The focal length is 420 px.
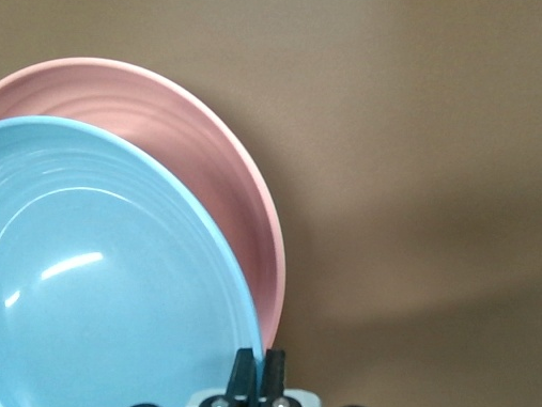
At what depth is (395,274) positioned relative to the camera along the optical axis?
21.3cm

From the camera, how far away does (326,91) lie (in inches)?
8.53

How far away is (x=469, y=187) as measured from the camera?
0.667 feet

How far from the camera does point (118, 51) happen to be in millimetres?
241

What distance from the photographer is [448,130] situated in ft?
0.671

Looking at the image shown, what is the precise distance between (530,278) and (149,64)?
232mm

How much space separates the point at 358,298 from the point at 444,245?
52 mm

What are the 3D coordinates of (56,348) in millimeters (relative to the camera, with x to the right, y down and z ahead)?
(-98, 67, 189)

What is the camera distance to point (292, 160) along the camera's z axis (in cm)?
22.2

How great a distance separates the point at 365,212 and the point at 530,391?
0.414 feet

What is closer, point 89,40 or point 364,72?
point 364,72

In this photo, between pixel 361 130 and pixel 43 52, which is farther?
pixel 43 52

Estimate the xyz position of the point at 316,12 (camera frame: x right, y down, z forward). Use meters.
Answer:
(0.024, -0.098, 0.216)

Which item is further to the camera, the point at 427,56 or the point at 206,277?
the point at 427,56

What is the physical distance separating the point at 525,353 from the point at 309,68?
184 millimetres

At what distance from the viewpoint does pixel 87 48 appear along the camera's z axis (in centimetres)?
24.5

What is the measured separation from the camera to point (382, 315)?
8.47 inches

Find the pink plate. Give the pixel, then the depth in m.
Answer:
(190, 169), 0.222 m
